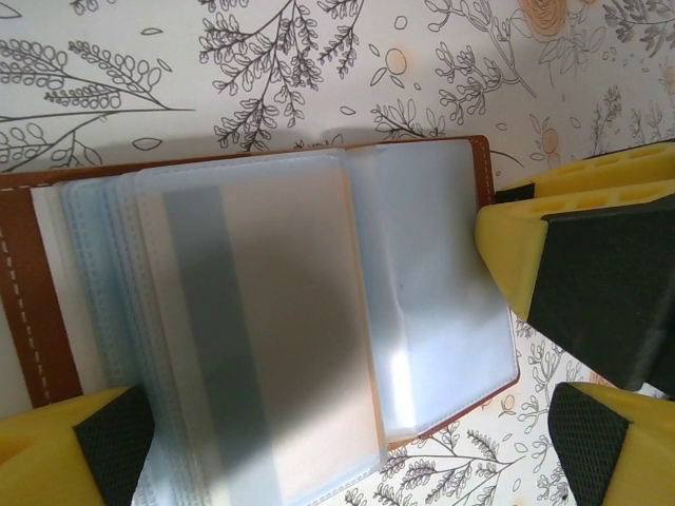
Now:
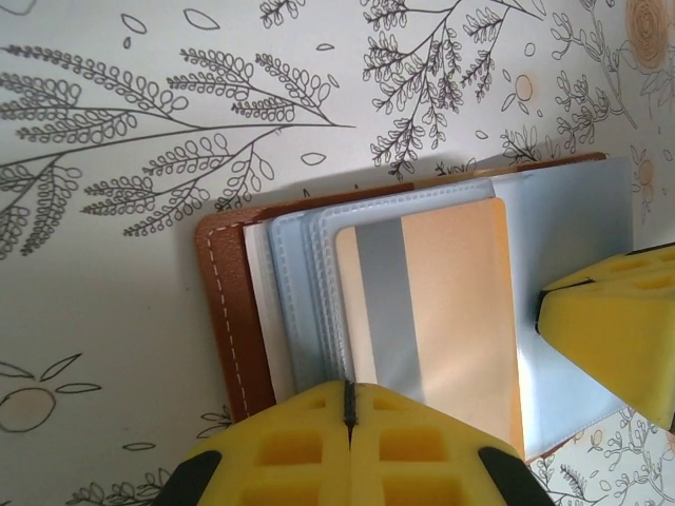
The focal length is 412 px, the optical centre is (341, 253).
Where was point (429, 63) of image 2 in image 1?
[279, 42]
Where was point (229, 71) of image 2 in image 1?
[38, 60]
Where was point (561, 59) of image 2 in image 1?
[440, 31]
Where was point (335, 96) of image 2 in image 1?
[168, 80]
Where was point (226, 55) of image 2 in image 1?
[32, 44]
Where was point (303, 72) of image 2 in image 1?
[127, 57]
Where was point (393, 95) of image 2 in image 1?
[238, 76]
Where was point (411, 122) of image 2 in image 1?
[261, 102]
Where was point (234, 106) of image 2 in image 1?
[48, 96]
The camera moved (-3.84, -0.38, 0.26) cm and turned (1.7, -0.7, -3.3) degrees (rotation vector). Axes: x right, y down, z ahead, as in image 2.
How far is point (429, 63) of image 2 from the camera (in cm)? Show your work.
Same point in image 1: (279, 42)
Lens distortion: small
Corrected for the turn = (279, 42) rotated by (-1.7, 0.7, 3.3) degrees = (297, 55)
Shift in x = 297 - 429 = -132 px
Pixels from centre = 297 - 341 = -44 px
Depth = (focal length · move right - pixels from centre · move ahead) / shift = (412 · (-3.84) - (-44) · 0.26) / (-132) = (-1582.08 - (-11.44)) / (-132) = -1570.64 / (-132) = 11.9 cm
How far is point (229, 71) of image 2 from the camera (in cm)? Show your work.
Same point in image 1: (38, 60)
Lens distortion: small
Corrected for the turn = (38, 60) rotated by (-1.7, 0.7, 3.3) degrees = (61, 60)
Shift in x = 61 - 229 = -168 px
Pixels from centre = 61 - 341 = -280 px
Depth = (focal length · move right - pixels from centre · move ahead) / shift = (412 · (-3.84) - (-280) · 0.26) / (-168) = (-1582.08 - (-72.8)) / (-168) = -1509.28 / (-168) = 9.0 cm
